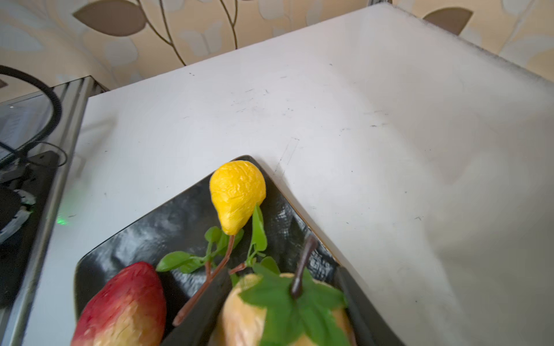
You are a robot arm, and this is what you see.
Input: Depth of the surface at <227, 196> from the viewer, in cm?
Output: 17.1
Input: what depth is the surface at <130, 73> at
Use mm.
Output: 447
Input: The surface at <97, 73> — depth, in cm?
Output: 42.4
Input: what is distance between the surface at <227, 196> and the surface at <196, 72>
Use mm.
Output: 332
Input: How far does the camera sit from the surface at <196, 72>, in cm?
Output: 39.6
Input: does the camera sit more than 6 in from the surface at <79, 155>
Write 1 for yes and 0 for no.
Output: 1
